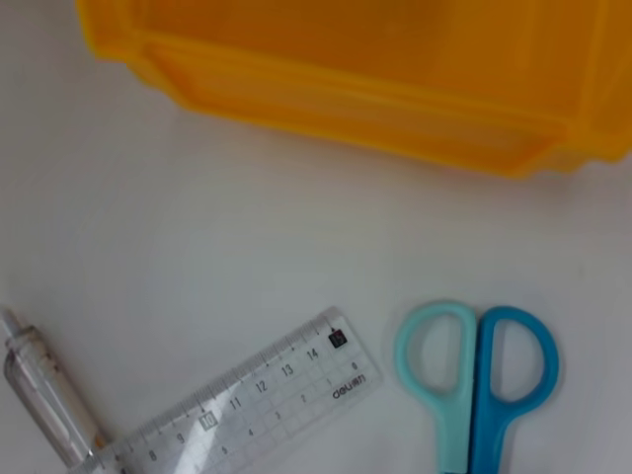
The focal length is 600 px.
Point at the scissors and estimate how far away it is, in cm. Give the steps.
Position in the image: (455, 409)
Opposite edges: (406, 388), (554, 388)
Span in pixels = 554 - 406 = 148 px
True span ≈ 4.8 cm
Distance from the camera = focal length * true span / span in pixels = 600 * 4.8 / 148 = 19.5 cm
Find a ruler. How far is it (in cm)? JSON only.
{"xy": [258, 410], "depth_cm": 20.2}
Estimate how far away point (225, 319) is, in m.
0.208
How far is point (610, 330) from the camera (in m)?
0.202
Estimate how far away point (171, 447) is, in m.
0.201
